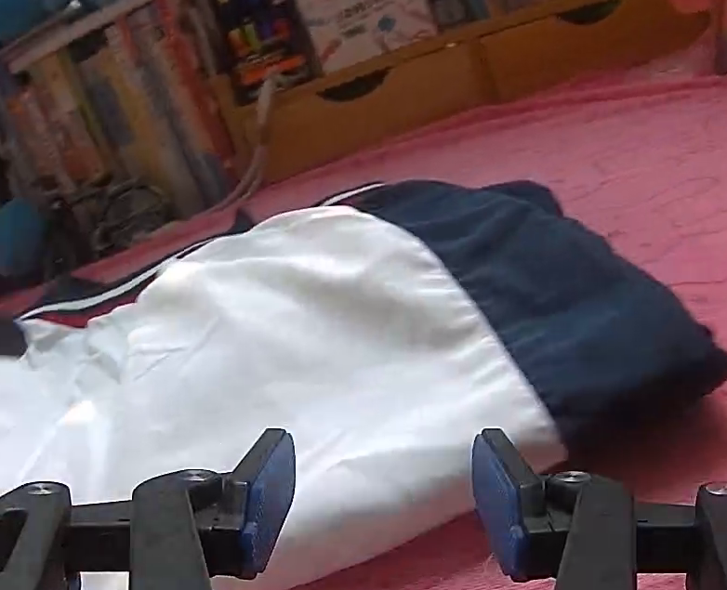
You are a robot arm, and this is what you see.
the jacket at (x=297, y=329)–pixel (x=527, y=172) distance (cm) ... 25.0
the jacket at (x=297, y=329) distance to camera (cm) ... 27.2
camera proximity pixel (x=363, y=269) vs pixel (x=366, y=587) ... pixel (x=366, y=587)
